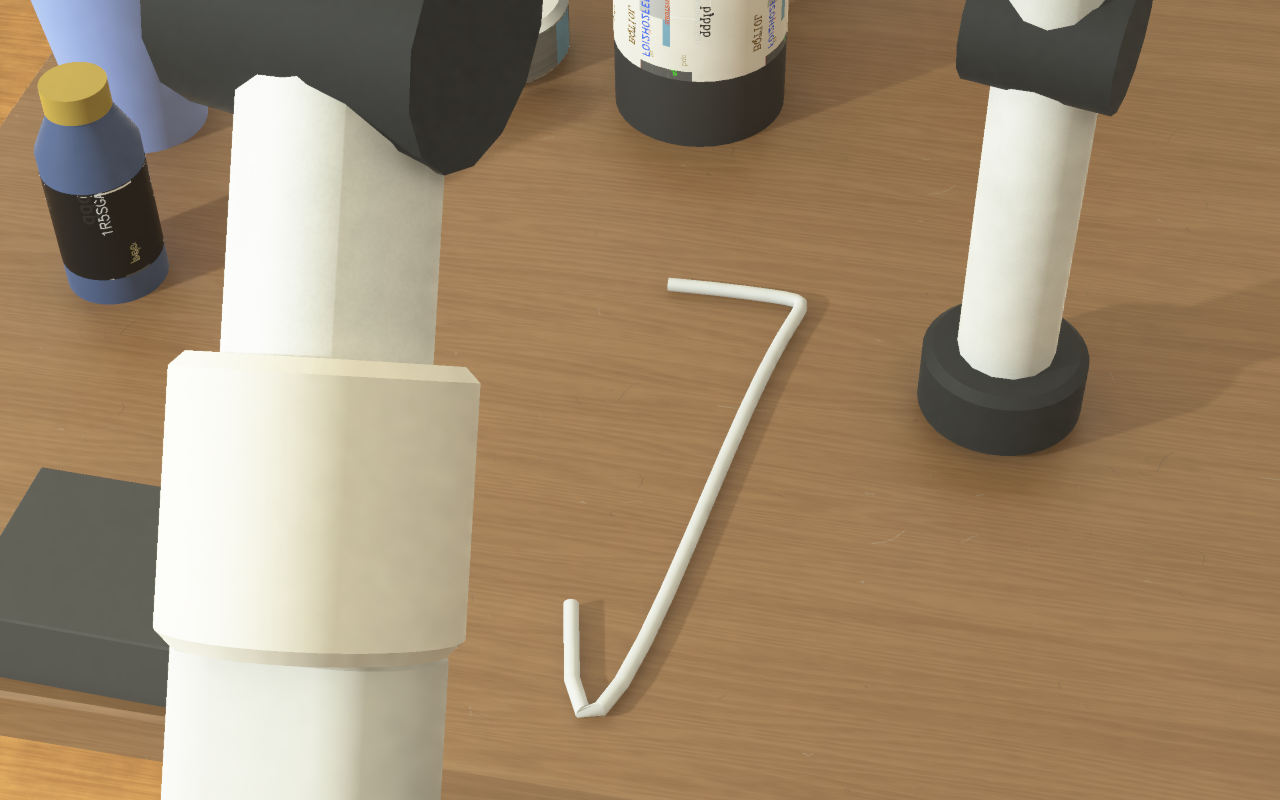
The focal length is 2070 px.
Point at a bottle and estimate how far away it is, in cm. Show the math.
Pixel: (98, 188)
Edge pixels: (66, 63), (128, 301)
Size in pixels = sqrt((128 - 66)**2 + (301 - 63)**2) = 246 px
Real size ~ 11.5 cm
Distance from the camera = focal length * real size / size in pixels = 2070 * 11.5 / 246 = 96.8 cm
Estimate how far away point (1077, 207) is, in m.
0.821
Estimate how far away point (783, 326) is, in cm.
94.3
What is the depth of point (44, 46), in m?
2.773
